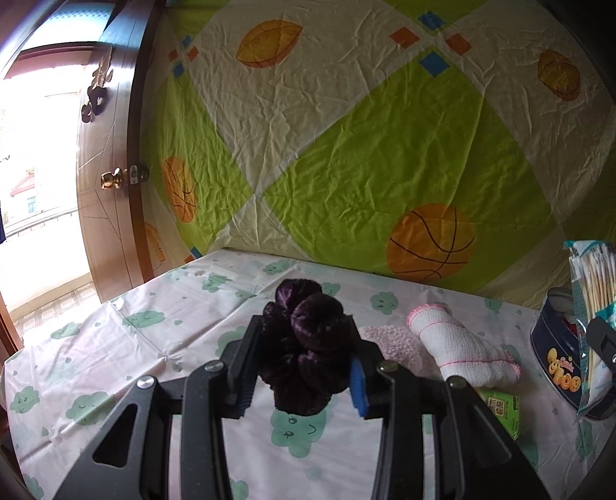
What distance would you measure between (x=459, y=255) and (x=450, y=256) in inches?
0.66

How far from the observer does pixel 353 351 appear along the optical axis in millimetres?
89

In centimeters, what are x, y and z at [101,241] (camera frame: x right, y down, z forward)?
(-80.8, -8.8, 69.8)

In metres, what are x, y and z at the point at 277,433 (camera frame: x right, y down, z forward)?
(-0.018, 0.134, 0.149)

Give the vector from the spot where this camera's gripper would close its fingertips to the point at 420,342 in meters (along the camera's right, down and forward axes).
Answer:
(0.120, 0.045, 0.074)

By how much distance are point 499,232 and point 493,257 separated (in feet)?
0.150

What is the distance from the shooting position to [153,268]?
26.03 inches

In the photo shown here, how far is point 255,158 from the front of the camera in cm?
39.4

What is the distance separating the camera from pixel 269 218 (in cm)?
43.4

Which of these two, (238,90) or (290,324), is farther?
(238,90)

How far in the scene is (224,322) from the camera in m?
0.282

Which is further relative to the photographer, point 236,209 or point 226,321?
point 236,209

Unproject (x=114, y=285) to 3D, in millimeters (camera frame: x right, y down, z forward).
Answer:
(-781, 96, 758)

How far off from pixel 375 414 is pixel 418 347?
0.165 metres

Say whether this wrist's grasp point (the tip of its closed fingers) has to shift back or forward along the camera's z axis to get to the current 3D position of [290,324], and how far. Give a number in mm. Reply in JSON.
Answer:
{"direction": "back", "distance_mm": 28}

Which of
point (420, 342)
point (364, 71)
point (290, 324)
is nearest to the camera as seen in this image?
point (290, 324)

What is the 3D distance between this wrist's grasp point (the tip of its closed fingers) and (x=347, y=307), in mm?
212

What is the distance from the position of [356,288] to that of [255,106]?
14.69 inches

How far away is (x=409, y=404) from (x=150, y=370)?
0.800 ft

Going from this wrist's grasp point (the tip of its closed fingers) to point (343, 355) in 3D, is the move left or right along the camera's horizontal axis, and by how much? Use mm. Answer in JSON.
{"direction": "right", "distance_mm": 18}

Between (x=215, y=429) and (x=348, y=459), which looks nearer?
(x=215, y=429)

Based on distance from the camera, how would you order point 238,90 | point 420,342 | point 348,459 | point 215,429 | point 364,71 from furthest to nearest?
1. point 238,90
2. point 364,71
3. point 420,342
4. point 348,459
5. point 215,429

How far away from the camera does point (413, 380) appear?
0.066m

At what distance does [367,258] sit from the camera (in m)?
0.391

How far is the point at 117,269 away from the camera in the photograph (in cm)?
68.8

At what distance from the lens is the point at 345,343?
0.091 metres

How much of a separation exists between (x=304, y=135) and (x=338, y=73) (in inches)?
4.91
